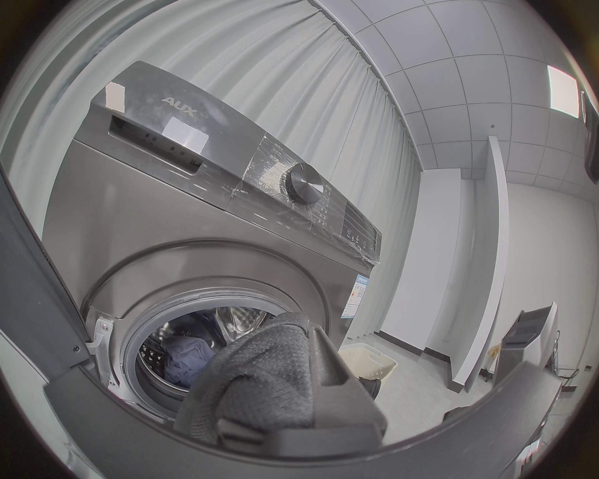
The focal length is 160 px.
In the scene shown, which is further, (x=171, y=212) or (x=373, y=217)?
(x=373, y=217)

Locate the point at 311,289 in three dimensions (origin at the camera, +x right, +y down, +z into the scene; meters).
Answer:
(0.021, 0.091, 0.281)

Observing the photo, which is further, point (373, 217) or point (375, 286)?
point (375, 286)

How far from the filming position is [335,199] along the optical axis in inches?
11.06

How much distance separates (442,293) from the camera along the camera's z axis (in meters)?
1.67

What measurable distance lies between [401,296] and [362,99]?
2470 millimetres

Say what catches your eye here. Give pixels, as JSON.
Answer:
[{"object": "grey cloth", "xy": [261, 374]}]

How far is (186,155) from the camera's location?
13.6cm

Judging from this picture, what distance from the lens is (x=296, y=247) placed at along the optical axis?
9.43 inches

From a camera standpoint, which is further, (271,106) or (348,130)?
(348,130)

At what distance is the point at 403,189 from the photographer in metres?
1.82

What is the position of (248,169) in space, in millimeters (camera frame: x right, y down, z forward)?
(-59, -80, 175)

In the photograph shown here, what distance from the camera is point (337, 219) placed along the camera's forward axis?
0.916ft

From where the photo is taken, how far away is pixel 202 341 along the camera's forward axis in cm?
39.4

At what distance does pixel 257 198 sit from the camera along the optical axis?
7.51 inches

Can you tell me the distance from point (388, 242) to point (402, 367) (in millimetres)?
1369

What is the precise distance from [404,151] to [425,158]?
83.2 cm

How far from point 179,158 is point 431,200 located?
3.08 metres
